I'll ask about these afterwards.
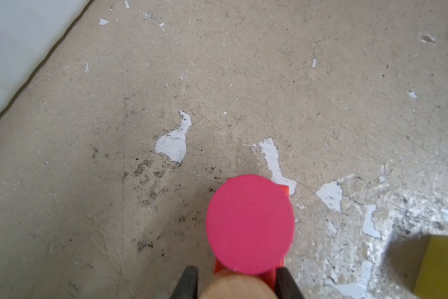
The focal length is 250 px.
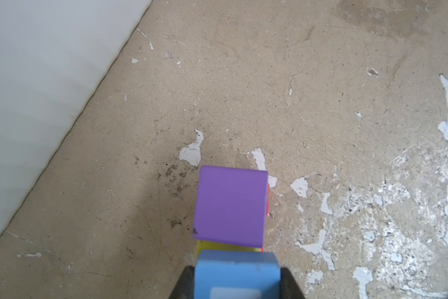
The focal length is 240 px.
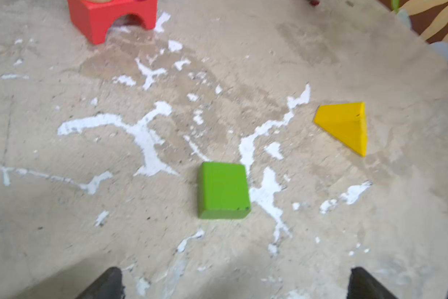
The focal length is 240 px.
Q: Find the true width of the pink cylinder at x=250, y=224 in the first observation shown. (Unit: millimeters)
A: Close to 29 mm.
